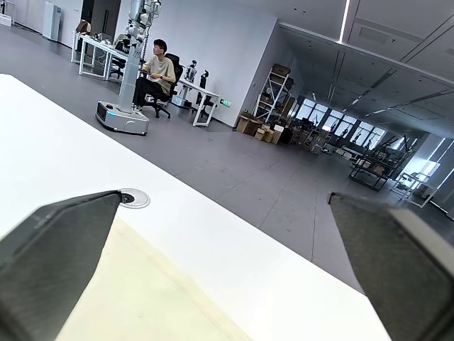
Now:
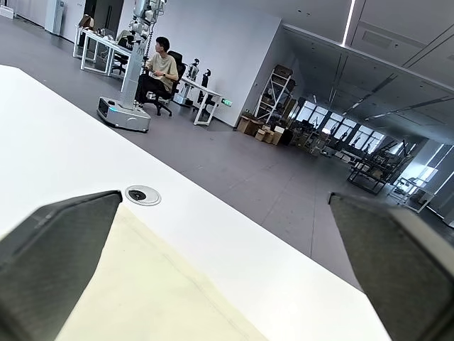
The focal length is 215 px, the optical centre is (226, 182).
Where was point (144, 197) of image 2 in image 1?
[132, 199]
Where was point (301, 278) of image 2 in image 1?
[291, 277]
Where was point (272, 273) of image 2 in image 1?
[261, 273]
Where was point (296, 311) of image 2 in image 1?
[284, 311]
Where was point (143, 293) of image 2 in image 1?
[126, 297]
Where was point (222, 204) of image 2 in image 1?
[213, 205]
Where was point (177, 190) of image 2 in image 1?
[168, 192]
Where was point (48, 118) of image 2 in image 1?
[40, 124]
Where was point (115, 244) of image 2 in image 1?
hidden
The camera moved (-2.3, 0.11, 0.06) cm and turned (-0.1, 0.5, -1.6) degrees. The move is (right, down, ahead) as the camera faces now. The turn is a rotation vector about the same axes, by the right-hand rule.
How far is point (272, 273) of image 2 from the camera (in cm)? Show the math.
Match in image 1: (261, 273)
Lens distortion: small
With the camera's turn undone = (261, 273) rotated by (0.1, -0.5, 1.6) degrees = (257, 273)
Shift in x = 257 - 272 = -15 px
Pixels from centre = 257 - 226 = 31 px
Depth = (focal length * move right - pixels from centre * move ahead) / shift = (215 * (-2.3) - 31 * 0.06) / (-15) = (-494.5 - 1.86) / (-15) = -496.36 / (-15) = 33.1 cm
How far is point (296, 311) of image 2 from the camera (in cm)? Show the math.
Match in image 1: (284, 311)
Lens distortion: small
With the camera's turn undone = (284, 311) rotated by (0.1, -0.5, 1.6) degrees = (278, 312)
Shift in x = 278 - 296 = -18 px
Pixels from centre = 278 - 226 = 52 px
Depth = (focal length * move right - pixels from centre * move ahead) / shift = (215 * (-2.3) - 52 * 0.06) / (-18) = (-494.5 - 3.12) / (-18) = -497.62 / (-18) = 27.6 cm
